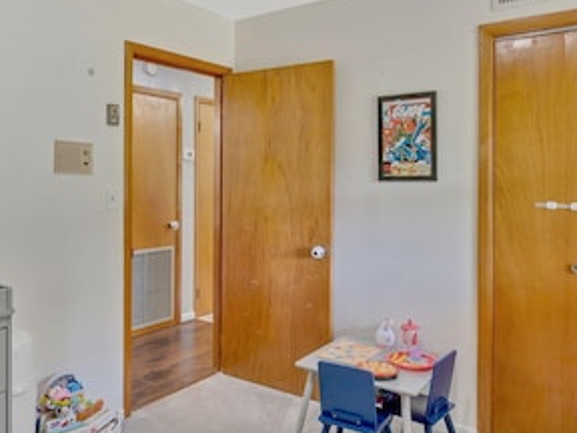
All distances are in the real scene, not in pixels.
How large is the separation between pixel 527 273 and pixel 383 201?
30.8 inches

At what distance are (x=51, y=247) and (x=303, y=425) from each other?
153 cm

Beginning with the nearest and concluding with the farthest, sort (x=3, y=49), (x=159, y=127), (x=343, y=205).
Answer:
(x=3, y=49) < (x=343, y=205) < (x=159, y=127)

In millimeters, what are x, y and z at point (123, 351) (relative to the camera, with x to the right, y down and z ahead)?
(-922, 730, 2898)

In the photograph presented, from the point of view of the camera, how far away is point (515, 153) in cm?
269

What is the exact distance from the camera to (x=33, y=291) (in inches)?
95.1

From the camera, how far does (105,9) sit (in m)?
2.62

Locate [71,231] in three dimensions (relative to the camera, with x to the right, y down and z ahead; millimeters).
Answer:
(-1090, 67, 2555)

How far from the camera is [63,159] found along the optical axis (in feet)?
8.14

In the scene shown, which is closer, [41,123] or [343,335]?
[41,123]

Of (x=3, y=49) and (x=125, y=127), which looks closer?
(x=3, y=49)

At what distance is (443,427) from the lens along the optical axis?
2.95 metres

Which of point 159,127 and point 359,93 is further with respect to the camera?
point 159,127

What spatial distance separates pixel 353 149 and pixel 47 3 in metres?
1.80

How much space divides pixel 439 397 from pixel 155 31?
2392mm

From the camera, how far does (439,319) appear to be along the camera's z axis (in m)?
2.89

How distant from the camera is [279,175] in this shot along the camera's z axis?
3.33 metres

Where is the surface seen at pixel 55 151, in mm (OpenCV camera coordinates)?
(-1133, -319, 2442)

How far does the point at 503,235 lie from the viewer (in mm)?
2739

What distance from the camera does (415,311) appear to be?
2.95m

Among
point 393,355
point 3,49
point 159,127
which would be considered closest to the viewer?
point 3,49

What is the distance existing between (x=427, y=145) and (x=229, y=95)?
4.52 feet

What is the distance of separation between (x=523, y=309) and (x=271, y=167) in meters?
1.58
